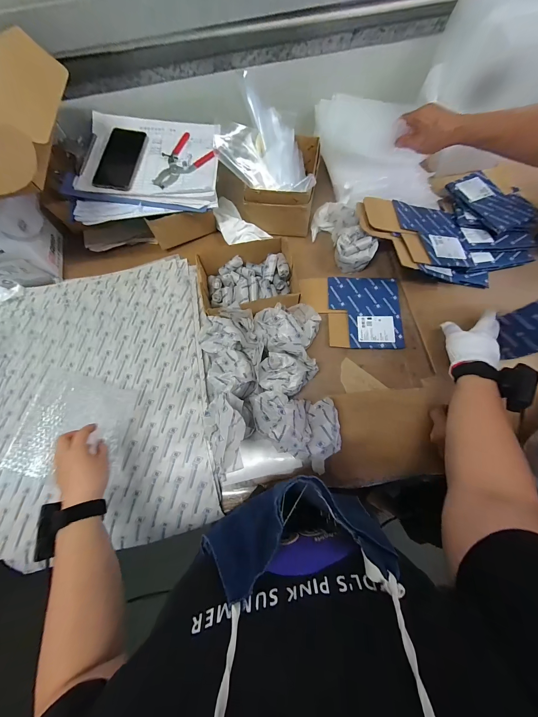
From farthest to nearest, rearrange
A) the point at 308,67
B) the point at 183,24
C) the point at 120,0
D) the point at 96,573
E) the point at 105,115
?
the point at 308,67
the point at 105,115
the point at 183,24
the point at 120,0
the point at 96,573

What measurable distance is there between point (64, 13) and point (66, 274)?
0.480m

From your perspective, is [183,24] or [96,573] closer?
[96,573]

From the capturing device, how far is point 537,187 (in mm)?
874

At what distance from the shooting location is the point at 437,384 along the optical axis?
1.732 feet

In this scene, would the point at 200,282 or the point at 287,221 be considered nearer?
the point at 200,282

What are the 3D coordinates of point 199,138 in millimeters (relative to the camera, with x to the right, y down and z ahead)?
(-166, -525, 617)

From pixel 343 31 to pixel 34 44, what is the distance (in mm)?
590

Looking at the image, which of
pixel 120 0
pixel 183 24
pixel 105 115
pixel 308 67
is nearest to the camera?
pixel 120 0

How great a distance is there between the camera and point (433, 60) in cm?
60.6

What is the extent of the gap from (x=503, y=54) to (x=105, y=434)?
1.085 m

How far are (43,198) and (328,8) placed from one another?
72.5 cm

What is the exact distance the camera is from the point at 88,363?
0.577 meters

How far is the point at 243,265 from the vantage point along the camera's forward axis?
1.939 ft

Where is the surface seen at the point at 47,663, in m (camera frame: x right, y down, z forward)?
(-0.244, 0.336, 0.285)

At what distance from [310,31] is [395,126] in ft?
0.864

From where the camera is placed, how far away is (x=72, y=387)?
0.552 meters

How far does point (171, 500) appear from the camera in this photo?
488 mm

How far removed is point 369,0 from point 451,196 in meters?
0.420

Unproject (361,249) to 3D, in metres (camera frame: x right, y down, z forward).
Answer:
(0.204, -0.240, 0.568)

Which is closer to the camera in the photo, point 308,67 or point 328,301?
point 328,301

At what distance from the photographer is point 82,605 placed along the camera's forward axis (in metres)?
0.319

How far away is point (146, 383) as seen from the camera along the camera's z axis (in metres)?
0.551
